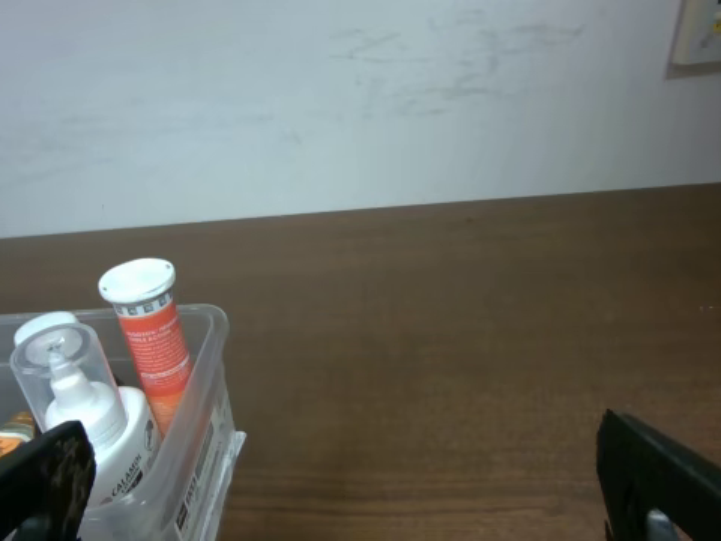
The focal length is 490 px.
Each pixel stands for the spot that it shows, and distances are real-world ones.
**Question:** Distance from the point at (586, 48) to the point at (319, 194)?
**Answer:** I get 33.6 centimeters.

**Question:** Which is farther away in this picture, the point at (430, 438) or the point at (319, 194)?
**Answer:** It would be the point at (319, 194).

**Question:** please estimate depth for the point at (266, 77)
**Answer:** Estimated at 54.7 centimeters.

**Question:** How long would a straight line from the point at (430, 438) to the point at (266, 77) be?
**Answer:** Estimated: 43.0 centimeters.

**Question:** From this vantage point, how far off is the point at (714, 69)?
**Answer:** The point at (714, 69) sits about 55.0 centimeters away.

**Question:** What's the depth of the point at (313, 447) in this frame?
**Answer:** About 30.7 centimeters.

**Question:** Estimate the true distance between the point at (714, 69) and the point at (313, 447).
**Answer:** I get 57.9 centimeters.

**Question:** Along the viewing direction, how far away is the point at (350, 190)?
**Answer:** Close to 61.4 centimeters.

